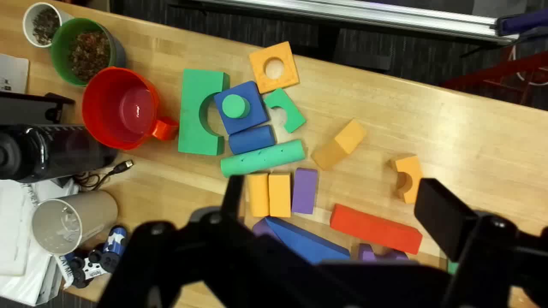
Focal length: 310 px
Tell me if the purple block @ (305, 190) is beyond 20 cm from the camera.
Answer:
yep
How far does the camera sit from point (526, 122)? Roughly is fine.
Answer:
41 cm.
I need to know if the short green cylinder @ (236, 106) is closer than 60 cm to the camera.
Answer:
yep
20 cm: is the green arch @ (199, 110) farther than that from the camera?
Answer:
yep
Depth to the long green cylinder @ (263, 157), please. Roughly is fine.
Answer:
That's 44 cm.
What's the distance from my viewpoint to the yellow block @ (280, 196)? Roughly is fine.
Answer:
The camera is 44 cm from the yellow block @ (280, 196).
closer to camera: point (17, 32) or the blue triangular block @ (310, 240)?
Answer:
It's the blue triangular block @ (310, 240).
